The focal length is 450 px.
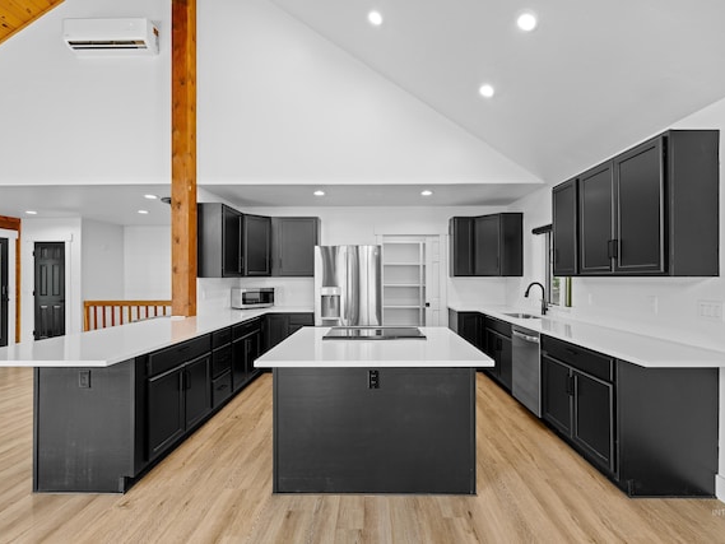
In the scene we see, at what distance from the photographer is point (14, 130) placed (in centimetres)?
491

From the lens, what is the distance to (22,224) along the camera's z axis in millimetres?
7608

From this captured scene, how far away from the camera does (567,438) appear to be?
10.9 ft

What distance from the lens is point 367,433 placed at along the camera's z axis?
8.67 ft

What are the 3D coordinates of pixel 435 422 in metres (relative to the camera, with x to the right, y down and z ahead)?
(0.43, 0.88, 2.63)

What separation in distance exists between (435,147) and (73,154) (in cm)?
390

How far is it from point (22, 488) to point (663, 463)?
12.6ft

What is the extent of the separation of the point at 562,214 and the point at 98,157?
473 cm

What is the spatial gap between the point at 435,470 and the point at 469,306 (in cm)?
380

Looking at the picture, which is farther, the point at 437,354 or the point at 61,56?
the point at 61,56

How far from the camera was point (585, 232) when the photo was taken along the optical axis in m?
3.41

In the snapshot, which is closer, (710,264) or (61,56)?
(710,264)

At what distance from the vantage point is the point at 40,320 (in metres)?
7.58

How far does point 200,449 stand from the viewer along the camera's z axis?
3.39 meters

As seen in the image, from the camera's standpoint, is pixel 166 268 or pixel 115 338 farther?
pixel 166 268

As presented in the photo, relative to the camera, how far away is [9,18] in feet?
15.7

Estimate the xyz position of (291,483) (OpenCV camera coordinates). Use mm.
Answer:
(-417, 1245, 2659)

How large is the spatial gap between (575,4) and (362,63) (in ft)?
9.00

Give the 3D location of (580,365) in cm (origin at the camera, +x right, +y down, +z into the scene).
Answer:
(150, 64, 305)

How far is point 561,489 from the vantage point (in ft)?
8.79

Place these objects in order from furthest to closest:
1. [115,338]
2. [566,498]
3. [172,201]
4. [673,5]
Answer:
[172,201] → [115,338] → [566,498] → [673,5]

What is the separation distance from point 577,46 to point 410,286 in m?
4.07

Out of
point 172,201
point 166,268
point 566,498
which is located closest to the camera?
point 566,498
